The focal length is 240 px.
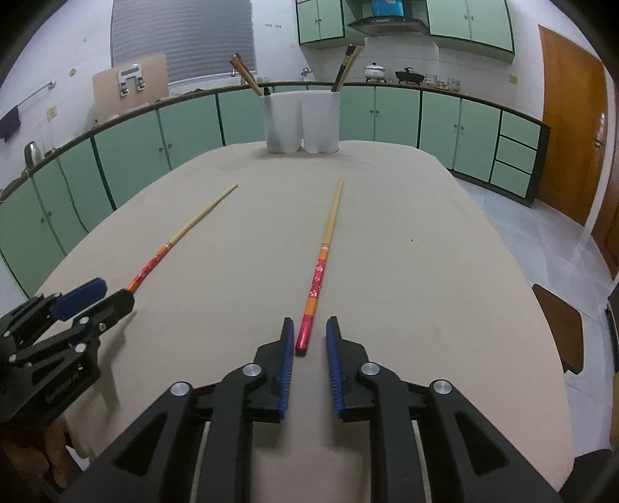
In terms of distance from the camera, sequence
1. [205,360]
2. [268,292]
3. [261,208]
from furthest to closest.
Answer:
[261,208]
[268,292]
[205,360]

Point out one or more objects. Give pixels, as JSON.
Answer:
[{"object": "brown stool", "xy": [561, 329]}]

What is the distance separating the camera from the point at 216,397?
61 millimetres

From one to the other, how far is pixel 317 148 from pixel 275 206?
9.06 inches

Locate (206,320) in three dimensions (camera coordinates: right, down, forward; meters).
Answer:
(-0.067, 0.037, 0.141)

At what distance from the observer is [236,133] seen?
150.1 cm

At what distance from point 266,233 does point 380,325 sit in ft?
0.434

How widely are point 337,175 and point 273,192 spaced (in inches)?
3.91

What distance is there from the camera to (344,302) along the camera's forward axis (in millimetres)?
148

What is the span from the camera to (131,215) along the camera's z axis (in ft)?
0.937

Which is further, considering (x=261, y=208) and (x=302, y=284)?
(x=261, y=208)

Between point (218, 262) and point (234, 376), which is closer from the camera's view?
point (234, 376)

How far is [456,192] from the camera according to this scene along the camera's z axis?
0.281m

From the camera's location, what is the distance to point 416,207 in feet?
0.789

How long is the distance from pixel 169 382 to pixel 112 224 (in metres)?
0.313

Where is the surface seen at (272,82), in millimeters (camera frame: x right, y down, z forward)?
(-295, -1443, 1475)

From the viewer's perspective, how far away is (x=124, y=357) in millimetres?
114

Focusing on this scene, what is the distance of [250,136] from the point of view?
62.98 inches
